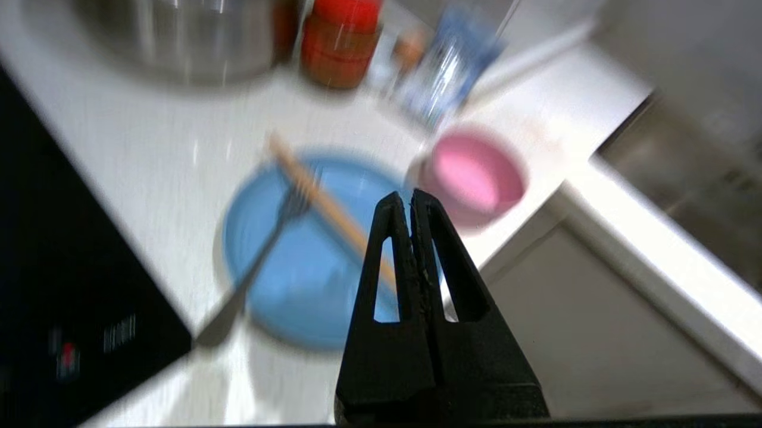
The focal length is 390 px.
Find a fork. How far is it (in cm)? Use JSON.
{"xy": [294, 205], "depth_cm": 37.6}
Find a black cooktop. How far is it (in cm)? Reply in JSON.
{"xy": [93, 331], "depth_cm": 27.4}
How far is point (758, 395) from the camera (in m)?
0.510
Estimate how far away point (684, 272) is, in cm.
49.8
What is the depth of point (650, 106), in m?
0.793
